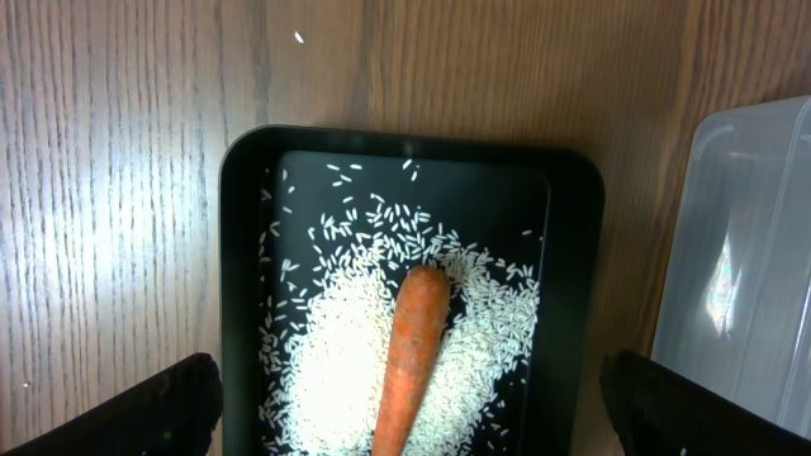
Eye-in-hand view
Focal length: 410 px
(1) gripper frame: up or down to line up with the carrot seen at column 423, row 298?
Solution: down
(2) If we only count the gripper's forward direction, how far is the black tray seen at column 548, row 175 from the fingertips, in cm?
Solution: 16.0 centimeters
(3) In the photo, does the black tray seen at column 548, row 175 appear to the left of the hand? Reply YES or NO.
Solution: NO
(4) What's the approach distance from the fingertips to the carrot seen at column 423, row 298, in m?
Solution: 0.109 meters
